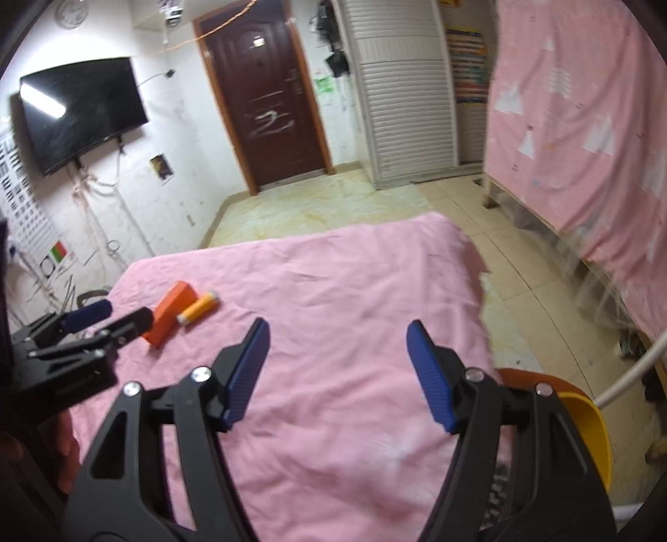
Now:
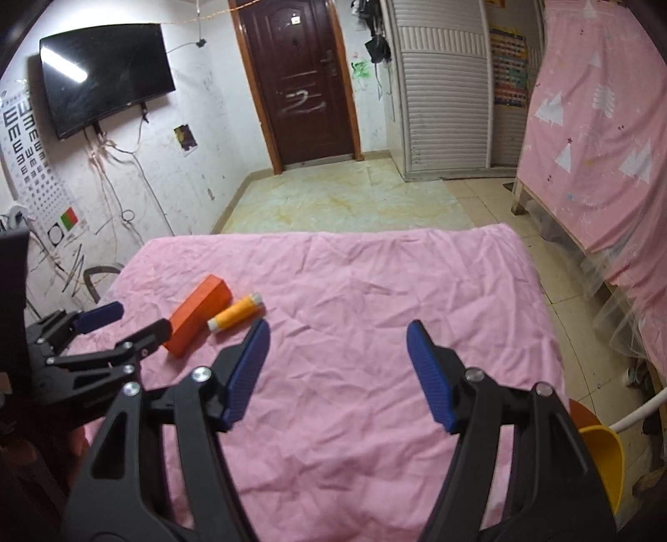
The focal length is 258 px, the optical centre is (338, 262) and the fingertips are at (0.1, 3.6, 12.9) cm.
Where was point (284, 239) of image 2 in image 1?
[238, 248]
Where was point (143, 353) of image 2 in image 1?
[120, 341]
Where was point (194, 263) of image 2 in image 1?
[169, 275]
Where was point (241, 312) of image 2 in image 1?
[202, 307]
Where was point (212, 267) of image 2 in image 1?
[183, 277]
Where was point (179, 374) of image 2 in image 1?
[156, 363]
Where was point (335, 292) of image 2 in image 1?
[274, 283]
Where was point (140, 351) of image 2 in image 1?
[117, 338]
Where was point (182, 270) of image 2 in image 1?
[160, 283]
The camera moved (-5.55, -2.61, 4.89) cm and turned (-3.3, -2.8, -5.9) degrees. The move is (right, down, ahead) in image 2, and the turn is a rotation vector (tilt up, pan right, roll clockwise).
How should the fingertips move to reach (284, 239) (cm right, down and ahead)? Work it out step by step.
Same point in image 1: (238, 248)
Lens distortion: too large to triangulate
Depth by eye ~ 30.1 cm
Right of the camera ~ -6.4 cm
Down from the camera ~ -2.8 cm
Offset = (right, down, depth) - fingertips = (-6.4, -2.8, 30.1) - (0.1, 3.6, 12.9) = (-6.5, -6.4, 17.2) cm
Between the fingers? no
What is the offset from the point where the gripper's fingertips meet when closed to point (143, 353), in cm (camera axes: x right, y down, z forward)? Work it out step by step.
Same point in image 1: (120, 341)
Lens distortion: too large to triangulate
Depth by eye ~ 12.3 cm
Right of the camera ~ -12.6 cm
Down from the camera ~ 5.9 cm
Offset = (right, down, depth) - fingertips = (-12.6, 5.9, 12.3) - (0.1, 3.6, 12.9) = (-12.7, 2.3, -0.6) cm
Between the fingers? no
